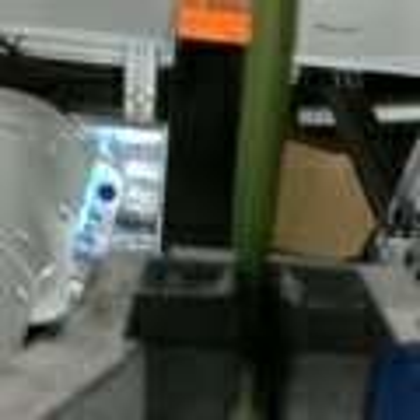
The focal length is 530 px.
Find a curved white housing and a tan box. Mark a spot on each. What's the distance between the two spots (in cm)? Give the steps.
Curved white housing: pixel (36, 236), depth ≈ 34.3 cm
Tan box: pixel (323, 204), depth ≈ 121.6 cm
Difference in the image plane ≈ 34.9 cm
Depth difference = 121.6 - 34.3 = 87.3 cm
Distance = √(difference in the image plane² + depth difference²) = √(34.9² + 87.3²) = 94.0 cm
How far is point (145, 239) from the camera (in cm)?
48.0
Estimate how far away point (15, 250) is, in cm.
31.9
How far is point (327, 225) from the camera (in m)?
1.231
